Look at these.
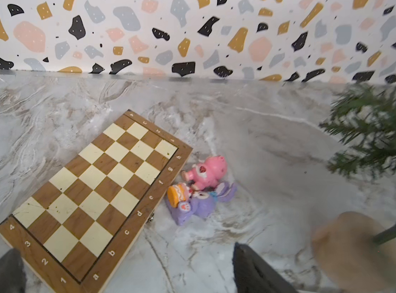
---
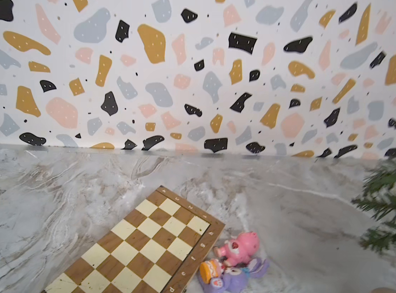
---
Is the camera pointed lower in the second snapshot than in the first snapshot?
No.
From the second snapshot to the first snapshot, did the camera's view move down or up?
Down.
